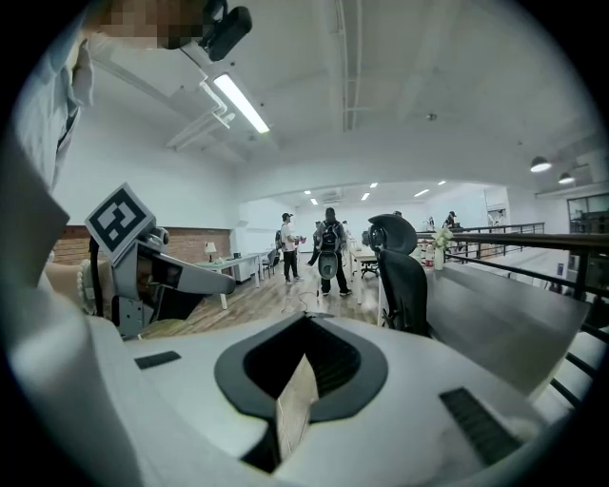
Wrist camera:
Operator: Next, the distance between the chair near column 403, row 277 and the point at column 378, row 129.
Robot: Around 3.33 metres.
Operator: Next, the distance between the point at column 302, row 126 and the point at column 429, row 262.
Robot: Around 3.11 metres.
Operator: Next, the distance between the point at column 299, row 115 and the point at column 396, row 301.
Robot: Around 3.07 metres.
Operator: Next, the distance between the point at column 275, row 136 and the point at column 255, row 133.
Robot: Around 0.77 metres.
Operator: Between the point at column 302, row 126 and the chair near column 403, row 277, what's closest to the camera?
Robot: The chair near column 403, row 277, I think.
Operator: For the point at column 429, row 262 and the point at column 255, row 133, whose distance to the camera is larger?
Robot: Probably the point at column 255, row 133.
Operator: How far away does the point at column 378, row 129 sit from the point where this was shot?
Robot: Around 2.37 metres.
